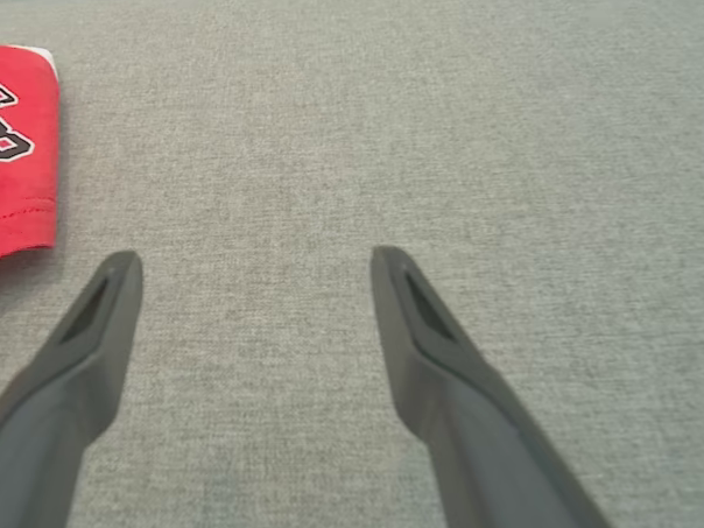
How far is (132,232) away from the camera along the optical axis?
7.46 inches

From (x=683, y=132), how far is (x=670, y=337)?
0.097 m

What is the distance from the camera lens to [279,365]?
162 millimetres

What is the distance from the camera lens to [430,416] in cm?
8.6

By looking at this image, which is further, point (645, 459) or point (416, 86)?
point (416, 86)

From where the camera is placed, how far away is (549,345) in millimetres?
171

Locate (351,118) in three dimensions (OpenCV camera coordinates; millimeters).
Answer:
(0, -59, 233)

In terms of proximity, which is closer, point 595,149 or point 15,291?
point 15,291

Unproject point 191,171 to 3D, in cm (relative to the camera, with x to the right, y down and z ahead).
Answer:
(-6.0, -3.5, 21.1)

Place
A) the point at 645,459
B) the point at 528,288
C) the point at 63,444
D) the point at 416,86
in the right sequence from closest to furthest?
1. the point at 63,444
2. the point at 645,459
3. the point at 528,288
4. the point at 416,86

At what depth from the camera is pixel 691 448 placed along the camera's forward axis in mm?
157

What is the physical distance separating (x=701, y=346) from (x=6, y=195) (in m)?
0.206

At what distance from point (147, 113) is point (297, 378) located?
14.2cm

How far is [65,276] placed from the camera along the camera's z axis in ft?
0.579

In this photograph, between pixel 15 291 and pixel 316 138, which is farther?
pixel 316 138

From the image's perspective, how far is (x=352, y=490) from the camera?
5.67 inches

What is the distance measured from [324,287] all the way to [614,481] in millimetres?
85

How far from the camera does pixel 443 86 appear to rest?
0.819ft

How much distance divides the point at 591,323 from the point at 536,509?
11.7 cm

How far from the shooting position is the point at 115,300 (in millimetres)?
88

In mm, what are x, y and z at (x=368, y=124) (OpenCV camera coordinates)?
(7, -56, 231)

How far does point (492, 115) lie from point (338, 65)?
73mm

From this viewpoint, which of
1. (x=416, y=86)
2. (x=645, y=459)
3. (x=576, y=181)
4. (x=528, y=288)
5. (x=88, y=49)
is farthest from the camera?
(x=88, y=49)
